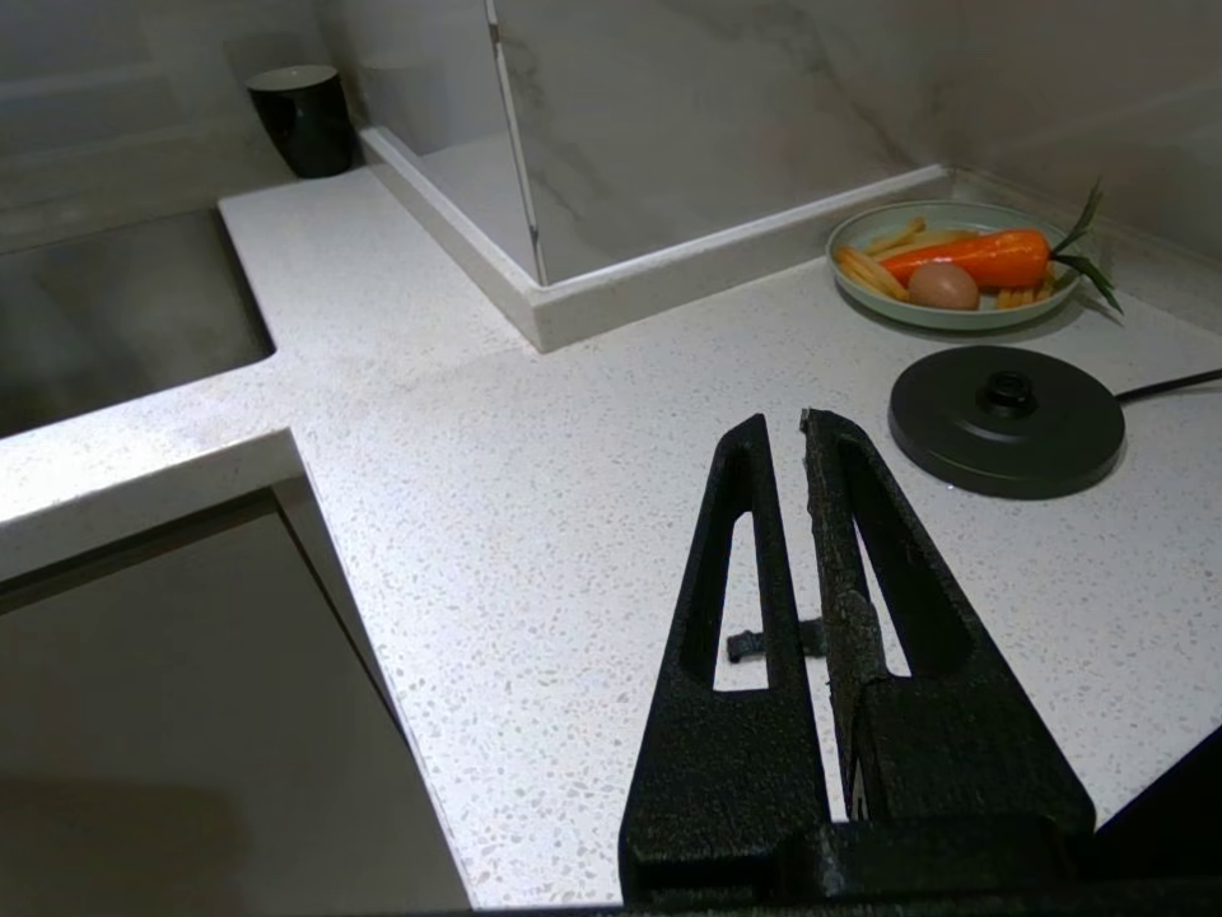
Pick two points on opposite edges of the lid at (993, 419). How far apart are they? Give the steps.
True size ≈ 13.7 cm
Opposite edges: (889, 406), (1123, 437)
Size in the image = sqrt((1123 - 889)^2 + (437 - 406)^2) = 236 px
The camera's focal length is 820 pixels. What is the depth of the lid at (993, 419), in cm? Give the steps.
Depth = focal length * true size / size in the image = 820 * 13.7 / 236 = 47.6 cm
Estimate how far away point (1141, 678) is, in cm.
37.0
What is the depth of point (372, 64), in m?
0.785
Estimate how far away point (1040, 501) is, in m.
0.461
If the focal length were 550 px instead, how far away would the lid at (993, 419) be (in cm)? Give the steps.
Depth = focal length * true size / size in the image = 550 * 13.7 / 236 = 31.9 cm
